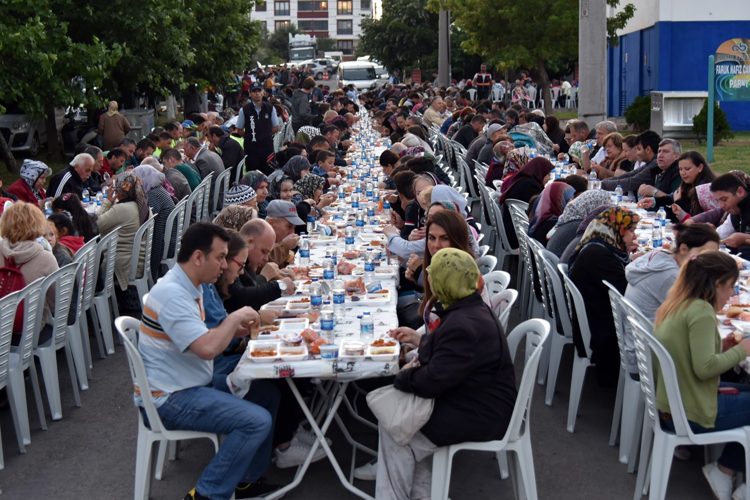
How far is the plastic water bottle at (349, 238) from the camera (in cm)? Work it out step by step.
Opposite edges: (349, 226), (349, 250)
Real span ≈ 19.6 cm
Span in the image = 250 − 226 = 24 px
Focal length ≈ 830 px
Depth = focal length × real span / span in the image = 830 × 19.6 / 24 = 677.8 cm
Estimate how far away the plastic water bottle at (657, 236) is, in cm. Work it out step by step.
Opposite edges: (657, 221), (657, 248)
Real span ≈ 21.4 cm
Span in the image = 248 − 221 = 27 px
Depth = focal length × real span / span in the image = 830 × 21.4 / 27 = 657.9 cm
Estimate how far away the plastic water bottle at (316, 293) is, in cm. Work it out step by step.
Opposite edges: (316, 279), (316, 311)
Real span ≈ 19.3 cm
Span in the image = 311 − 279 = 32 px
Depth = focal length × real span / span in the image = 830 × 19.3 / 32 = 500.6 cm
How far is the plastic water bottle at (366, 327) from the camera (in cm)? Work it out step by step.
Opposite edges: (366, 311), (367, 340)
Real span ≈ 15.3 cm
Span in the image = √((367 − 366)² + (340 − 311)²) = 29 px
Depth = focal length × real span / span in the image = 830 × 15.3 / 29 = 437.9 cm
